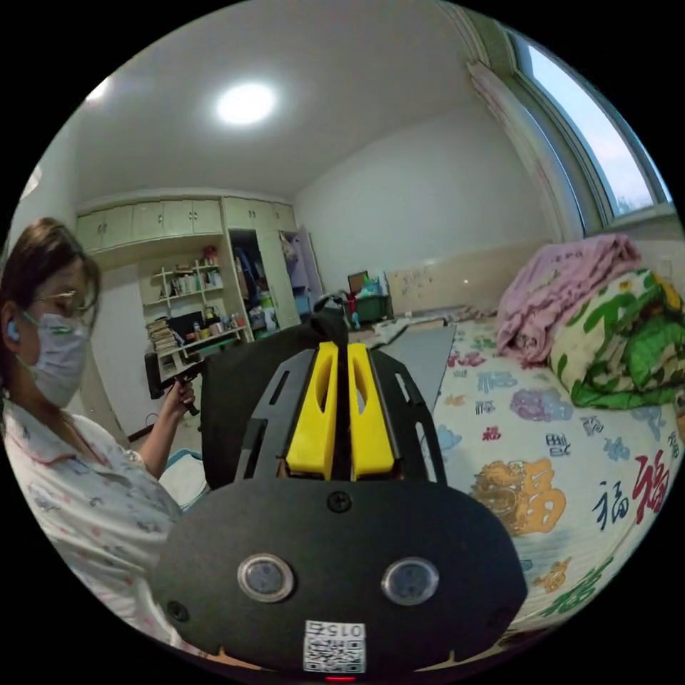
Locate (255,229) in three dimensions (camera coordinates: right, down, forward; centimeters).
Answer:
(-189.1, -261.0, 369.6)

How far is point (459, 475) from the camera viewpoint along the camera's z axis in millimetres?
489

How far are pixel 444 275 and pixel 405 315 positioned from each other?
3.217 feet

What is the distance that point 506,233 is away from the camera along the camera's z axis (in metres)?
2.107

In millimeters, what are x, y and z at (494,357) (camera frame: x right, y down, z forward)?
(1007, 50, 1122)

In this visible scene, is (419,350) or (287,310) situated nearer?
(419,350)

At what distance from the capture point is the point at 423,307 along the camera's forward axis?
11.038 feet

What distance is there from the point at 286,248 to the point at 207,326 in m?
2.570

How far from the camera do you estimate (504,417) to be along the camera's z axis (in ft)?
2.055

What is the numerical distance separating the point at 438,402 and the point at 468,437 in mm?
278

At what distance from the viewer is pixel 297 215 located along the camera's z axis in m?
4.355

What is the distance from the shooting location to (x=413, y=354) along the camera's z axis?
1625 mm

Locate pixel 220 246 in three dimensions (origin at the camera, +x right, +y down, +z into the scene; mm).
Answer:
(-2584, -2186, 3496)

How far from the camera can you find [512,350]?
3.447 feet

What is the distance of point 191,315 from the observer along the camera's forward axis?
10.786 ft

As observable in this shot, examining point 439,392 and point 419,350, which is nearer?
point 439,392

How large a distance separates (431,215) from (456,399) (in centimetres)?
317.8

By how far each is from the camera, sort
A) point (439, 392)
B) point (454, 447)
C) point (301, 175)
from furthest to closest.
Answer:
point (301, 175), point (439, 392), point (454, 447)

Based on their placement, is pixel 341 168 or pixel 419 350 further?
pixel 341 168

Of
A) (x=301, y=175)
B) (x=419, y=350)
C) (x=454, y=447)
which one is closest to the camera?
(x=454, y=447)

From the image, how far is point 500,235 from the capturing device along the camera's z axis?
217.4cm

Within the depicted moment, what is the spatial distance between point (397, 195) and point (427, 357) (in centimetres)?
311.9

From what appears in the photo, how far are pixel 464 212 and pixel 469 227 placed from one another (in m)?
0.255
